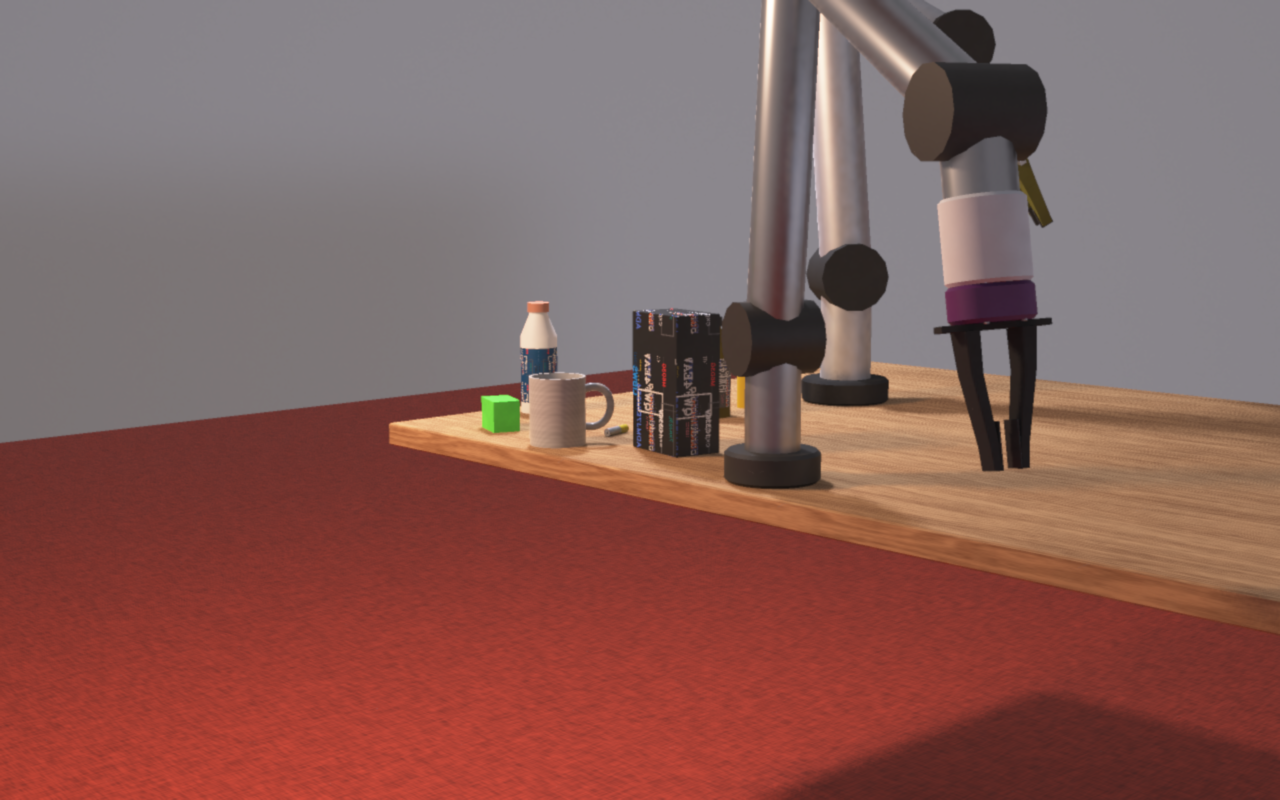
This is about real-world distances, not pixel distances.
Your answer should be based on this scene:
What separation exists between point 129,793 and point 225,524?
209.8cm

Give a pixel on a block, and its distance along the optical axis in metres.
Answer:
(501,414), 2.081 metres

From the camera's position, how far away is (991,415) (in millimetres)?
1306

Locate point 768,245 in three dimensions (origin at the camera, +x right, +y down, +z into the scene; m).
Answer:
(0.135, -0.162, 1.679)

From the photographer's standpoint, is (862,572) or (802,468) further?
(862,572)

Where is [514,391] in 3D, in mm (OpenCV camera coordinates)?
(-594, -40, 7554)

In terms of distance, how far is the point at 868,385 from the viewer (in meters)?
2.30

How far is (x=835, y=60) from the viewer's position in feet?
7.39

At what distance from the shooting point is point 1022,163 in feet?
7.47

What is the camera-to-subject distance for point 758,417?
1.72m

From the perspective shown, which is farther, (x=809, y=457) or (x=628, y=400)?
(x=628, y=400)

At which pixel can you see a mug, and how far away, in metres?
(562, 409), 1.958 metres

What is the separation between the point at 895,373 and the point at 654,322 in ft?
2.86

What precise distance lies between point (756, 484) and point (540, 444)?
1.194 ft

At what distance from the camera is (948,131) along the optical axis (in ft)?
4.19

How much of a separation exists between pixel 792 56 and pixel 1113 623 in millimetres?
2375

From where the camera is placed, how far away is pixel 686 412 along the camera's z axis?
189.3cm

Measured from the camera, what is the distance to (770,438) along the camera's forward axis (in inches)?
67.57

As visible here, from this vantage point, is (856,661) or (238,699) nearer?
(238,699)
